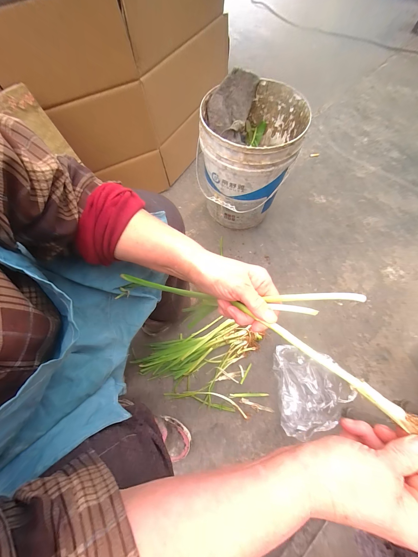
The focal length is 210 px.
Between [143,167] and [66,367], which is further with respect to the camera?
[143,167]

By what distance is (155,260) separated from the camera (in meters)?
0.268

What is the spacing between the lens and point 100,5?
1.496 ft

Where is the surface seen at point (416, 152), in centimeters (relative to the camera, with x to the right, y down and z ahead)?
(99.5, -60.3, 104.3)

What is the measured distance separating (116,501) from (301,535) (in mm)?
512

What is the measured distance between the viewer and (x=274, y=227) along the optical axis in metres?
0.866

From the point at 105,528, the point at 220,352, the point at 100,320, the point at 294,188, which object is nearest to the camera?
the point at 105,528

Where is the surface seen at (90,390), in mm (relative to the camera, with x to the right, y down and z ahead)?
(-178, 167, 309)

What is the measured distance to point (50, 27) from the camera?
1.605ft

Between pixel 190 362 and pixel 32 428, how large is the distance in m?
0.459

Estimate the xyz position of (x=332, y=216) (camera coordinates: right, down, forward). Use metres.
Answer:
(0.520, -0.258, 0.904)

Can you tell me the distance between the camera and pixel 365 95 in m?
1.202

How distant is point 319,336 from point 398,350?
0.257m

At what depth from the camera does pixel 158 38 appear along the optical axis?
0.670 meters

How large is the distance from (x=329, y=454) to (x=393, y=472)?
0.042 m

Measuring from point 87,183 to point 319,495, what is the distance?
385mm

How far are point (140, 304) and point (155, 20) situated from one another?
821 millimetres

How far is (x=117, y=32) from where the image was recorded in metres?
0.493

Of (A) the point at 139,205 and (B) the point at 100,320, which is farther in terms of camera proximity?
(B) the point at 100,320

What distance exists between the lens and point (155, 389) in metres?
0.658

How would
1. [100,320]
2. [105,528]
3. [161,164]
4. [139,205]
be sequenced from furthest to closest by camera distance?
[161,164] > [100,320] > [139,205] > [105,528]

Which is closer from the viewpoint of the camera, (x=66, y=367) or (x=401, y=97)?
(x=66, y=367)

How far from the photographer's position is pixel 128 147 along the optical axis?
2.591 ft
